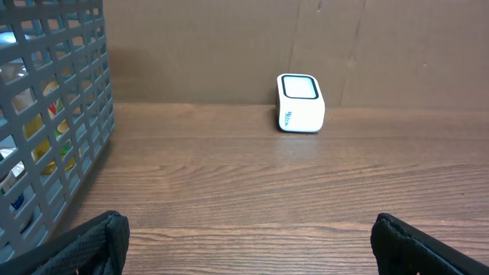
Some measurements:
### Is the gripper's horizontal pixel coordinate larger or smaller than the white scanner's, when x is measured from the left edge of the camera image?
smaller

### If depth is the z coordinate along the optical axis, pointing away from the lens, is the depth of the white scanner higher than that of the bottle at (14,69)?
yes

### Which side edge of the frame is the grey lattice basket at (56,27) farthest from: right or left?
right

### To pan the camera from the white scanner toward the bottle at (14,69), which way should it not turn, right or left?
right

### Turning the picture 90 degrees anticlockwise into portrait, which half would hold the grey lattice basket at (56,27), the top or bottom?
bottom

